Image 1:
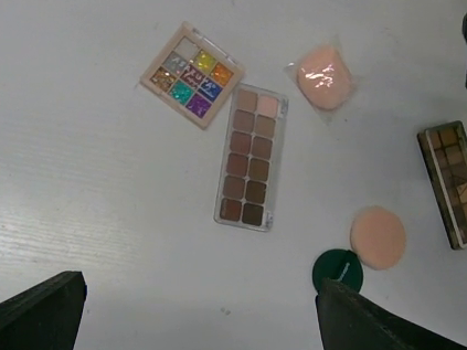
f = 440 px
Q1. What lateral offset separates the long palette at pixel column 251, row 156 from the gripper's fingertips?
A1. Roughly 4 centimetres to the right for the long palette at pixel column 251, row 156.

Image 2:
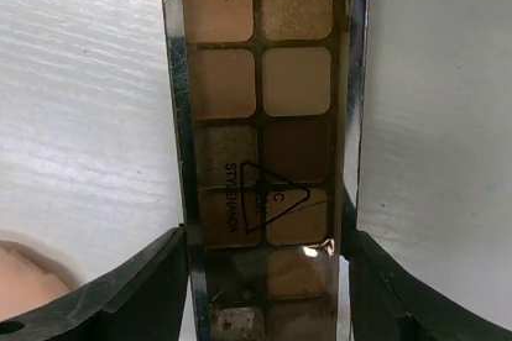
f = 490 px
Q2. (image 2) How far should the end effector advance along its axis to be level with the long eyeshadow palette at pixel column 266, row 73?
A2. 3 centimetres in the pointing direction.

